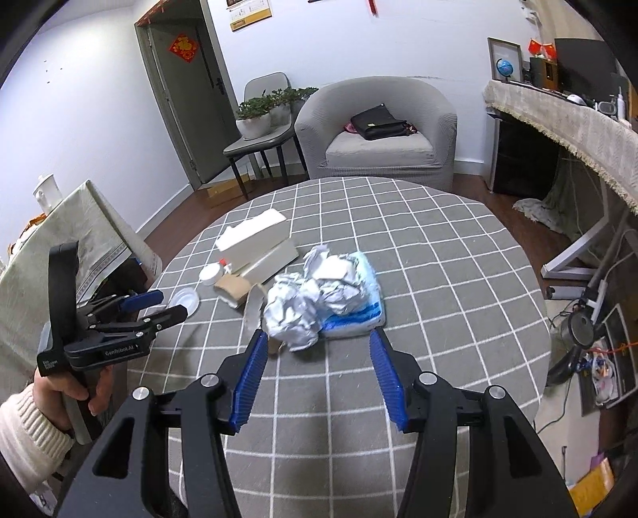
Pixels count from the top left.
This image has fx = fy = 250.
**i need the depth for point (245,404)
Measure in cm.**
7.6 centimeters.

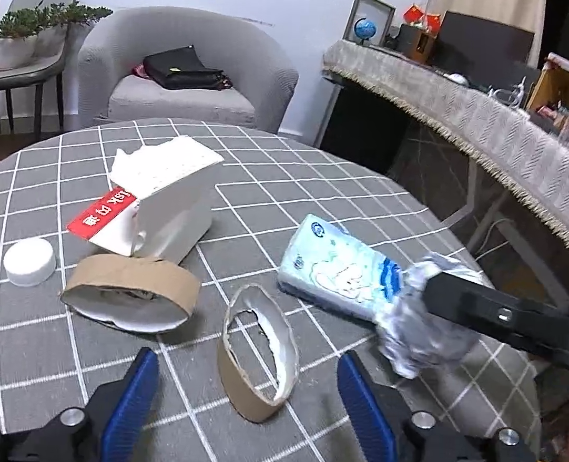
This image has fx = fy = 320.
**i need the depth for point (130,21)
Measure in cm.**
96.9 centimeters.

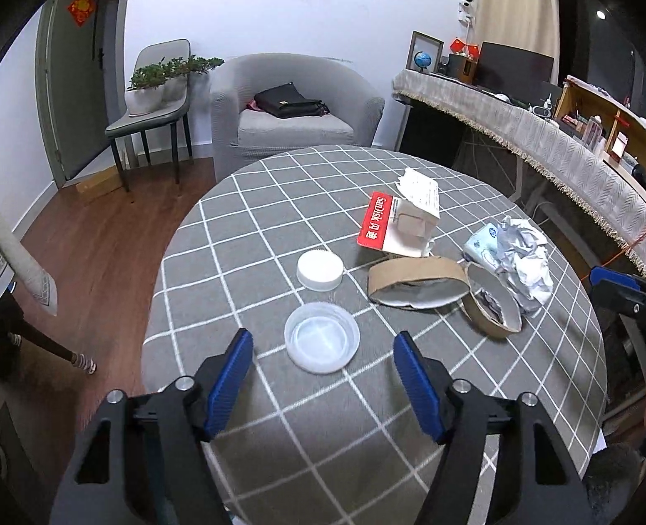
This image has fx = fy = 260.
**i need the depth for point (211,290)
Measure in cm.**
15.3 centimeters.

